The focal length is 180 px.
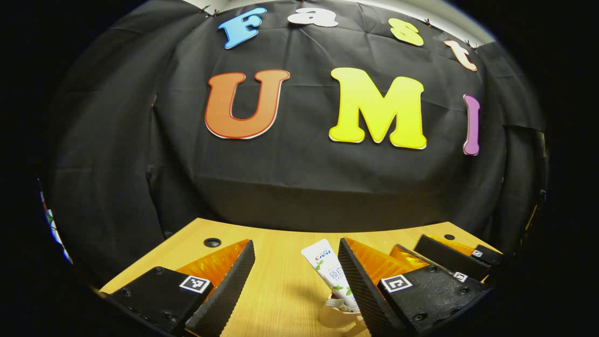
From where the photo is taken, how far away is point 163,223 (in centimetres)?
53.0

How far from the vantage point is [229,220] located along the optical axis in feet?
1.757

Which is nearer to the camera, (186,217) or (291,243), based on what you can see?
(291,243)

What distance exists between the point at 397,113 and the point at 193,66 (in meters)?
0.806

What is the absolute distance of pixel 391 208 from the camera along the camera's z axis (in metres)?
0.508

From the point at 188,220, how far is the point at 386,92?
2.966ft

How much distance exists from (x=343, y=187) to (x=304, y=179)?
122 mm

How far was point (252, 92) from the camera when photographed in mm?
512

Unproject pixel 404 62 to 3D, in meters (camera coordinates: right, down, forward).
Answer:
(0.414, -0.484, 0.466)

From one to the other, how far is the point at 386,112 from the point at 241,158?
498mm

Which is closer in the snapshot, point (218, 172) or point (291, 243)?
point (291, 243)

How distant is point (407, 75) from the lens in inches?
18.37

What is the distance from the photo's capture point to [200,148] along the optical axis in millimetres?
515

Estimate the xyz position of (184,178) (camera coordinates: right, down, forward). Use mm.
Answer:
(-414, 38, 523)

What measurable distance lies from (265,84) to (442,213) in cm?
87.4

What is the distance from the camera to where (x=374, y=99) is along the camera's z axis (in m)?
0.488

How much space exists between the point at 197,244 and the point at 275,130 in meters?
0.437

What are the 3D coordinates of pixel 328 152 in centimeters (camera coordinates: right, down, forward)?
(8.5, -5.5, 50.9)

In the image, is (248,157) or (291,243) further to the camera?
(248,157)

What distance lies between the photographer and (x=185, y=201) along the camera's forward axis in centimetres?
53.6

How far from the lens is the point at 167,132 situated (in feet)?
1.596
